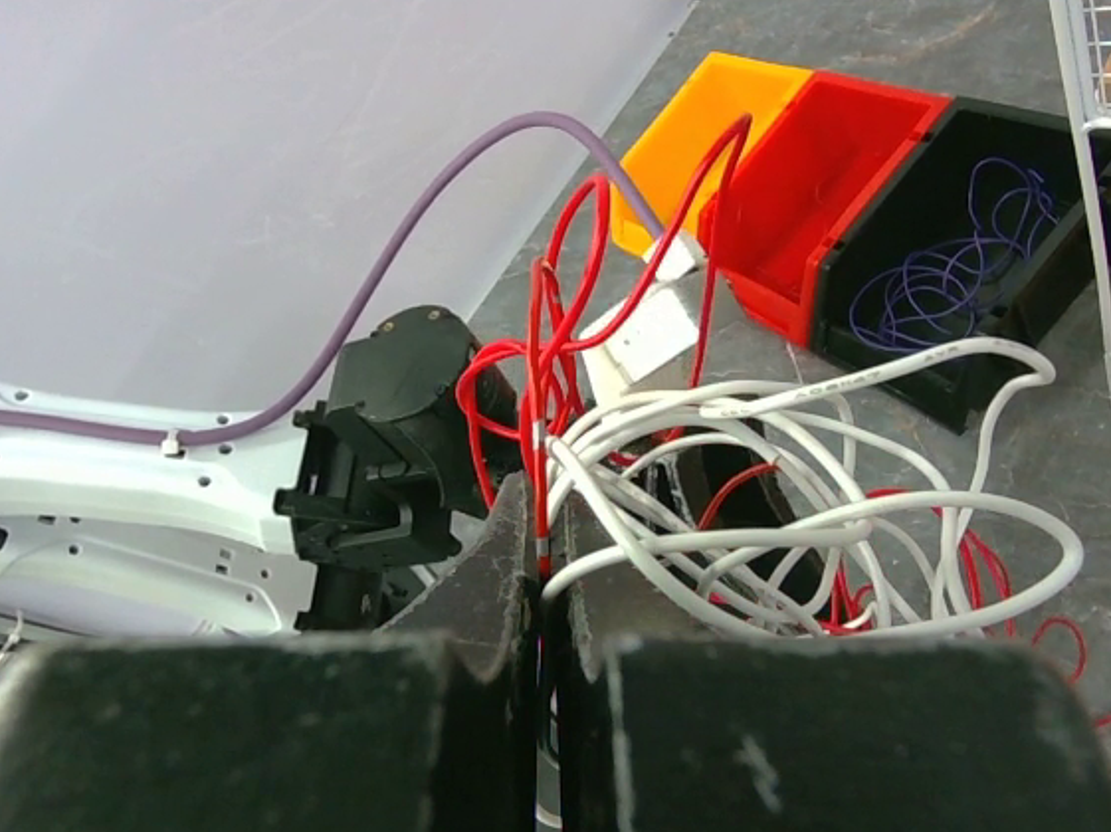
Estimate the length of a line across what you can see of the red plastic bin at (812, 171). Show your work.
True size ≈ 17.6 cm
Edges: (740, 303), (869, 82)
Size in pixels = √((869 - 740)² + (303 - 82)²) = 256 px
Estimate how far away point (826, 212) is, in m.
0.610
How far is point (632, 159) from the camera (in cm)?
66.7
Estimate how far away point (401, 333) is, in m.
0.318
